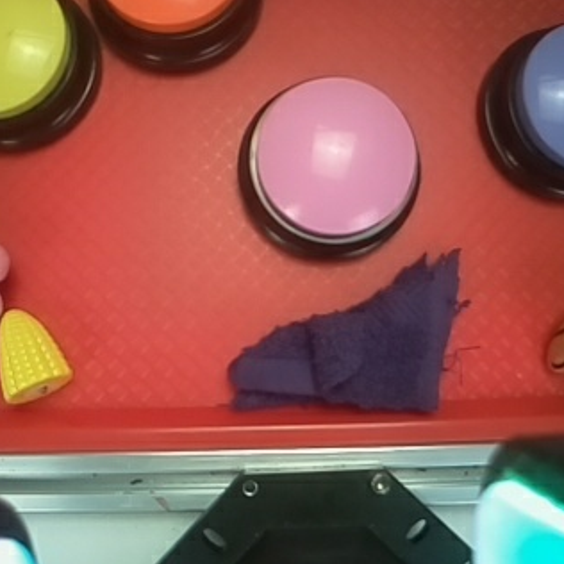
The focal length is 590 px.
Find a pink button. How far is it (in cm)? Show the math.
Position in the image: (332, 157)
Edge pixels: (250, 161), (418, 161)
Size in pixels = 418 - 250 = 168 px
Real size ≈ 7.6 cm
Depth = focal length · real size / size in pixels = 590 · 7.6 / 168 = 26.7 cm
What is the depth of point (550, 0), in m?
0.299
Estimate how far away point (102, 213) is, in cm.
29.3
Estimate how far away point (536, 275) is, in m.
0.294
